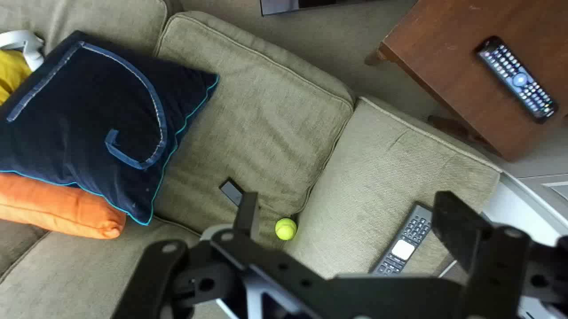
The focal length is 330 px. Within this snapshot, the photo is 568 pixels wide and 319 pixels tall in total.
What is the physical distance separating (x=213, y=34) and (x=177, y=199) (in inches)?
12.64

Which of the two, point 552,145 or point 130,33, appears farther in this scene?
point 130,33

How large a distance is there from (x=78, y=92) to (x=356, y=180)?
457mm

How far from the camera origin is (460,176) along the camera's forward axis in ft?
1.593

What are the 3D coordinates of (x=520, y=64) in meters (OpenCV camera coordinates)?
(0.313, -0.130, 0.435)

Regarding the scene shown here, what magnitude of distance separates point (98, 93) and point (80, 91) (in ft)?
0.083

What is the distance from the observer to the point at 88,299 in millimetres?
507

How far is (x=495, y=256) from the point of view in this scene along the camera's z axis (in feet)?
0.314

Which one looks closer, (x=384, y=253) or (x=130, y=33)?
(x=384, y=253)

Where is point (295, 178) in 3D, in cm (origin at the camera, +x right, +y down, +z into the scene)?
(1.8, 3.1, 60.4)

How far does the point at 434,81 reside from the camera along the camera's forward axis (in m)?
0.464

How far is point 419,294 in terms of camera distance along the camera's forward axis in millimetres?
89

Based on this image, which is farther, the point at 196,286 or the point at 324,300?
the point at 196,286

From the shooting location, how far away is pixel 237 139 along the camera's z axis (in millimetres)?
600

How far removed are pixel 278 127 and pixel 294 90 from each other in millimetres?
72

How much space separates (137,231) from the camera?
2.082 ft

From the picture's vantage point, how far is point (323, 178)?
1.926ft
